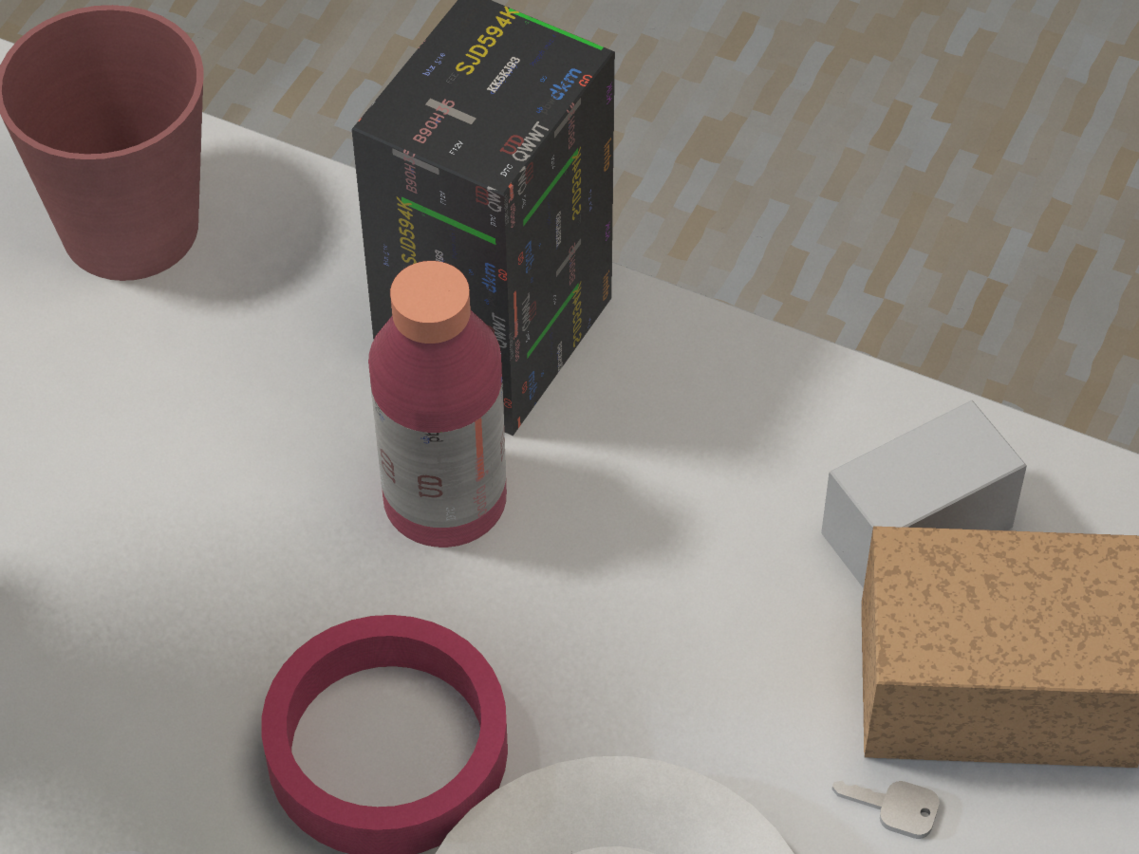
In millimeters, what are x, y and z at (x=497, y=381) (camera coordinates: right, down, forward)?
(-28, -18, 1080)

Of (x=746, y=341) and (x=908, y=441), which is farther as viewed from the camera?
(x=746, y=341)

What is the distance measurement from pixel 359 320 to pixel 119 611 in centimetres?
17.6

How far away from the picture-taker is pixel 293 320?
3.984 feet

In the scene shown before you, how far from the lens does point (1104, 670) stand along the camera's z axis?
3.414 feet

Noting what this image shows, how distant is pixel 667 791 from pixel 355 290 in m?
0.290

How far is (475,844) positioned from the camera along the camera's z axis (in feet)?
3.447

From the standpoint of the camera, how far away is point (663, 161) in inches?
99.08

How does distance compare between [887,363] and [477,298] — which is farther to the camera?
[887,363]

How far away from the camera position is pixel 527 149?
1.060m

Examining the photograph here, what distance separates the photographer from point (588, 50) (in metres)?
1.090

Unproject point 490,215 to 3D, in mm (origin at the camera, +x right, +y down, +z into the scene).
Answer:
(-31, -82, 1062)

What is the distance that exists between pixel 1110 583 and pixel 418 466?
276mm

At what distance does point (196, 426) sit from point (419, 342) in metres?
0.171

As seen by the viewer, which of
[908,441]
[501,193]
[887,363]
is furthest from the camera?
[887,363]

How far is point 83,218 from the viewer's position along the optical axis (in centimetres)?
118.4

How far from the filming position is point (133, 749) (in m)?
1.090
